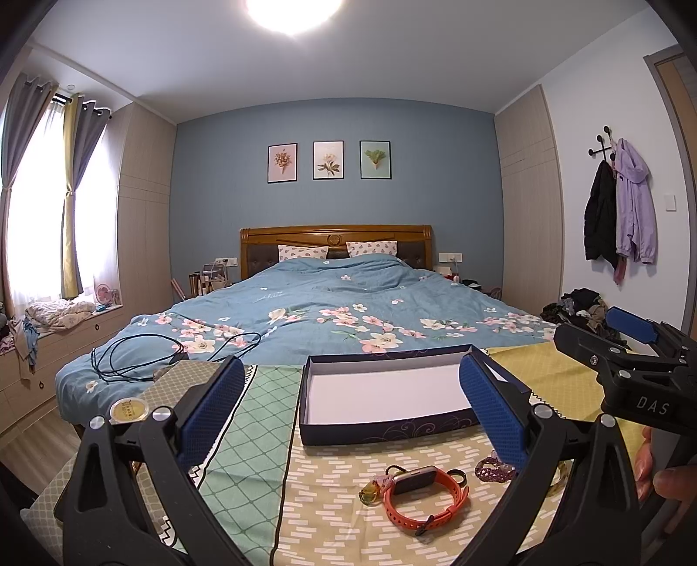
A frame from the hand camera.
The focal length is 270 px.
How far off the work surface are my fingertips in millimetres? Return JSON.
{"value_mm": 164}
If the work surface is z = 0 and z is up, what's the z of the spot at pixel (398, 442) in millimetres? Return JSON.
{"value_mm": 0}
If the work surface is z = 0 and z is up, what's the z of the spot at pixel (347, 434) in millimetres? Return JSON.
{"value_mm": 17}
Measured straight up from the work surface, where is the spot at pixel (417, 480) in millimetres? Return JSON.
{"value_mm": 16}
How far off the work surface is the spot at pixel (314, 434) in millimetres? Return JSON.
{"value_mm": 18}
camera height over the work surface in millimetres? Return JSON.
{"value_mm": 218}
